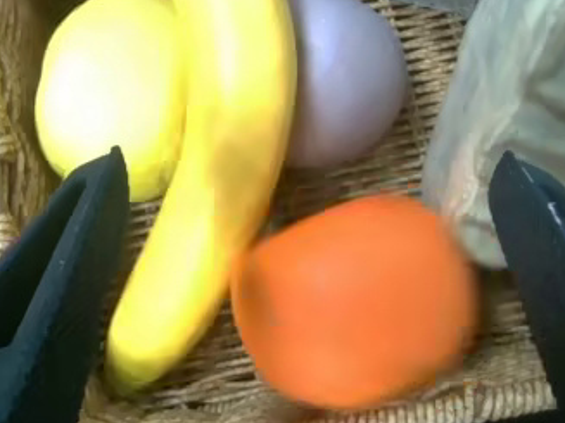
(1) The orange: how wide? [cm] No need to be exact.
Solution: 7
